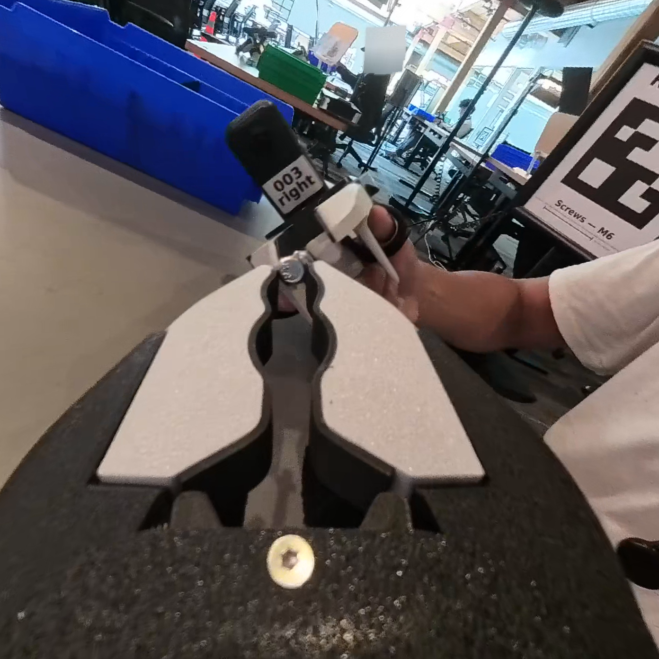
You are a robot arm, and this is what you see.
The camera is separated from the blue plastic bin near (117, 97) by 33.2 centimetres.
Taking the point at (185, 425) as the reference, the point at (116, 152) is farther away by 30.0 centimetres.
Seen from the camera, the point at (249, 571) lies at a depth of 5.0 centimetres.
